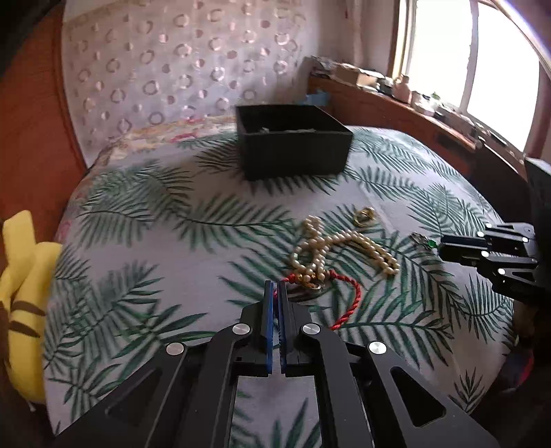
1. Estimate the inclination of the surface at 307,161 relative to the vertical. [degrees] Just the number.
1
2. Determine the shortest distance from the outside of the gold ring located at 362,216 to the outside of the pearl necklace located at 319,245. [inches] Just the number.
0.6
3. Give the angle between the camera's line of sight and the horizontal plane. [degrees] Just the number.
46
